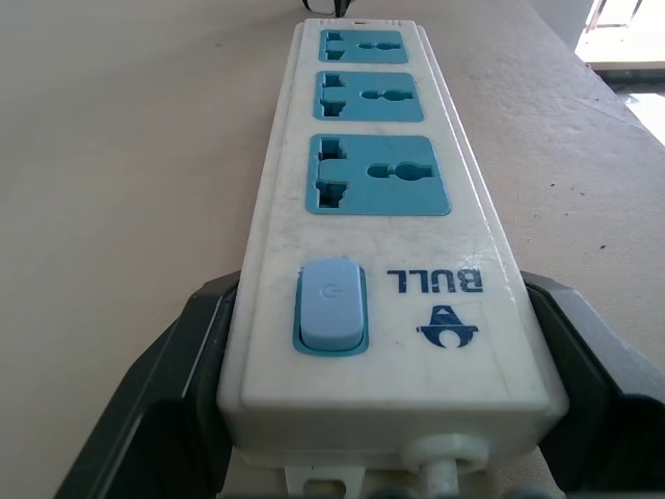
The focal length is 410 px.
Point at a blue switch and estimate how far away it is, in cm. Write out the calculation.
Pixel: (333, 307)
Edges: (295, 307), (367, 307)
Span in pixels = 367 - 295 = 72 px
Real span ≈ 1.2 cm
Distance = focal length · real span / span in pixels = 410 · 1.2 / 72 = 6.8 cm
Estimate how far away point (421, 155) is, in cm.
10.6
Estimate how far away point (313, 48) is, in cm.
16.0
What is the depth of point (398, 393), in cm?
6.2
